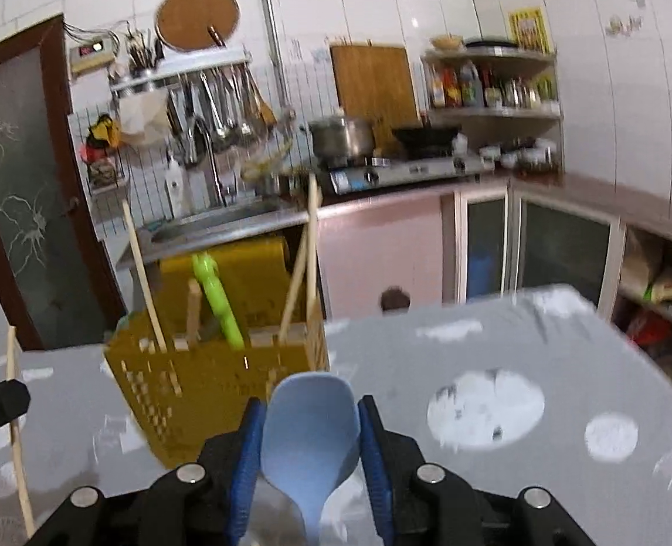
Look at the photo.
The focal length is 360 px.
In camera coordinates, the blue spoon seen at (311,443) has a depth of 0.107 m.
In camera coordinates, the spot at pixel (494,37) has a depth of 1.722 m.
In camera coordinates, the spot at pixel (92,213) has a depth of 1.304 m.
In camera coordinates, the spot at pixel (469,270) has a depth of 1.482 m.
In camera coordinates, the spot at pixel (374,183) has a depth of 1.231 m.
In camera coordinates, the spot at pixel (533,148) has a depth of 1.627 m.
